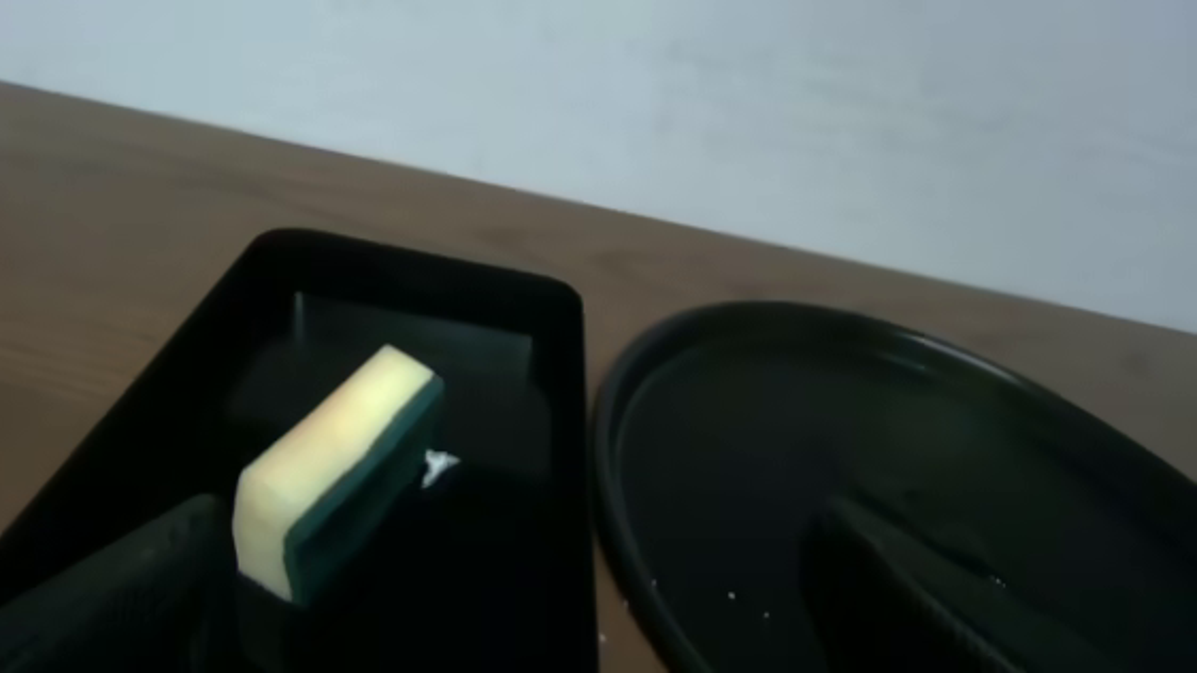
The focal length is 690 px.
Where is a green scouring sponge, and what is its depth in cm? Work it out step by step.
Location: (318, 488)
Edges: (243, 573), (431, 370)
Apparent span = sqrt((431 - 243)^2 + (573 - 370)^2) = 277 px
Real span: about 10.2 cm
Distance from the camera = focal length * real span / apparent span = 690 * 10.2 / 277 = 25.4 cm
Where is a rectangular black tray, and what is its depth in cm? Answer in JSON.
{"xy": [476, 601], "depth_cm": 26.9}
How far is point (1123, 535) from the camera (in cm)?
36.9
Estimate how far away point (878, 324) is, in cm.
48.4
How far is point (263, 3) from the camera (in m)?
0.56
